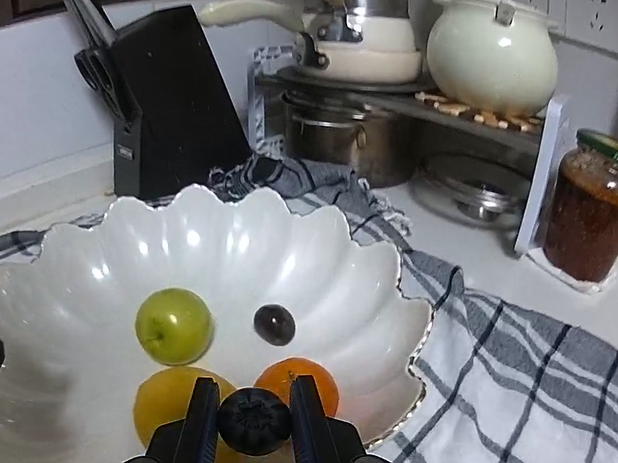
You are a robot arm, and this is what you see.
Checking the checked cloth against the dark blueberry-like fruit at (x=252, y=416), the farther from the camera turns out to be the checked cloth.
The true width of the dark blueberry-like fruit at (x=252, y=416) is 2.1 cm.
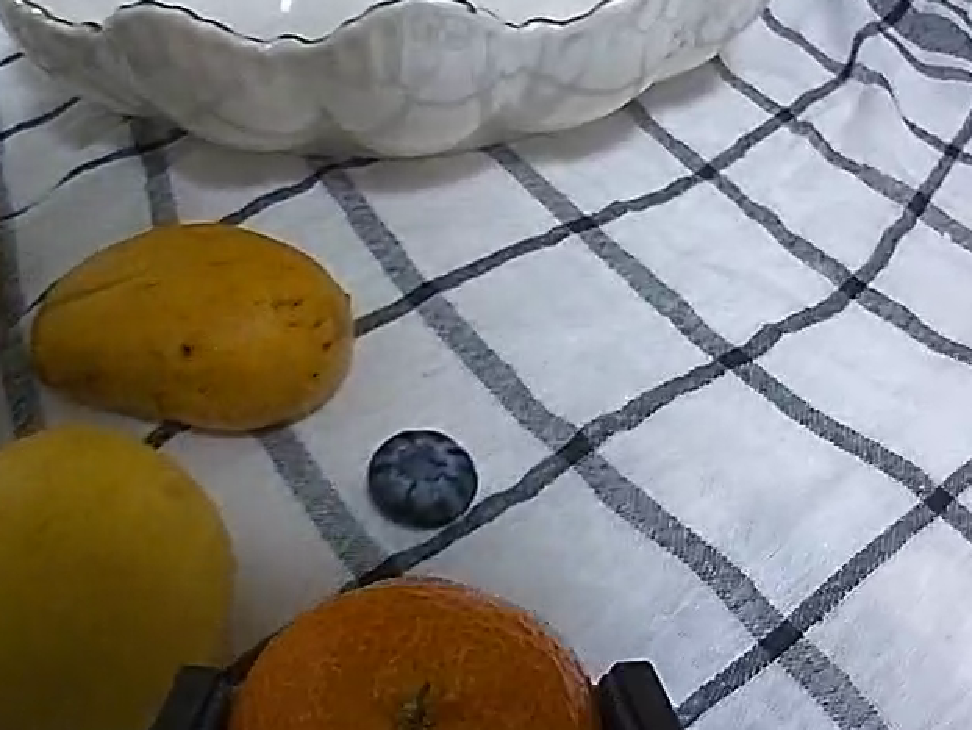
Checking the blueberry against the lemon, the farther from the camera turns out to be the blueberry.
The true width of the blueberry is 2.2 cm.
